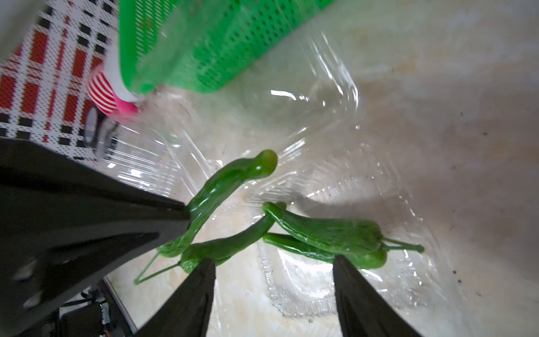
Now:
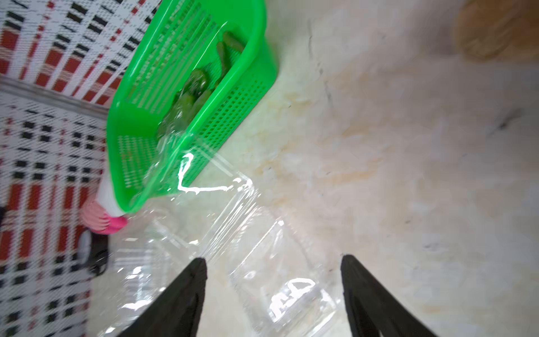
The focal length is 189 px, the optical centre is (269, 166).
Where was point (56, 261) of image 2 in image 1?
[62, 130]
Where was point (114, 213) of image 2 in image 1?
[122, 95]
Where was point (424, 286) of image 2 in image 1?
out of view
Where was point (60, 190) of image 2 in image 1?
[70, 51]
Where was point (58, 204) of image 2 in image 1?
[66, 67]
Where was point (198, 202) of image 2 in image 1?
[225, 114]
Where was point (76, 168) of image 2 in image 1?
[89, 31]
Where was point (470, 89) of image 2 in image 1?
out of view
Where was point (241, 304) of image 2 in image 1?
[255, 258]
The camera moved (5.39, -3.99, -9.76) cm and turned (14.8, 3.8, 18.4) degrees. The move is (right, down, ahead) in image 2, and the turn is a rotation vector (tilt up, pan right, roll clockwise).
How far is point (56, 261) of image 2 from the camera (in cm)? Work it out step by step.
Same point in image 1: (62, 130)
Lens distortion: small, but non-square pixels can throw off triangulation
Depth ≈ 55.3 cm
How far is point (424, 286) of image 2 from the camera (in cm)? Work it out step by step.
Same point in image 1: out of view, so can't triangulate
Depth ≈ 17.9 cm
